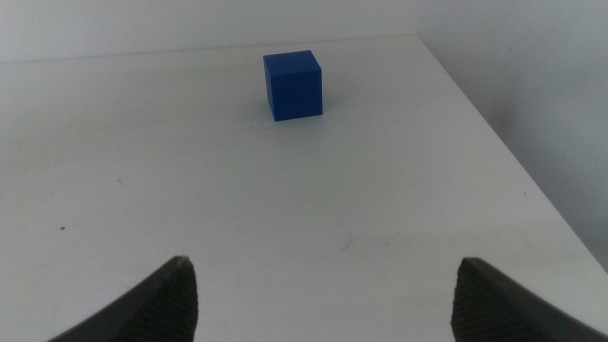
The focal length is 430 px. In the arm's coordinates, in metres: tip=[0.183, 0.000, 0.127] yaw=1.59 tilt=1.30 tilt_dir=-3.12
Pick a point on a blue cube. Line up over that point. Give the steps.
Blue cube: at (294, 85)
Where the gripper would land: below the image
Gap right in the image ≈ -0.020 m
Gap up in the image ≈ 0.316 m
Image right, in the arm's axes = (cos(yaw), sin(yaw)) = (cos(1.59), sin(1.59)) = (-0.019, 1.000)
Image up, in the arm's axes = (-sin(yaw), cos(yaw)) = (-1.000, -0.019)
Move = gap right × image right + gap up × image up = -0.020 × (-0.019, 1.000) + 0.316 × (-1.000, -0.019) = (-0.316, -0.026) m
Goal = tip + move = (0.183, 0.000) + (-0.316, -0.026) = (-0.133, -0.026) m
Length of the move = √((-0.316)² + (-0.026)²) = 0.317 m
Lined up already (within 0.02 m)? 0.317 ≥ 0.02, so no
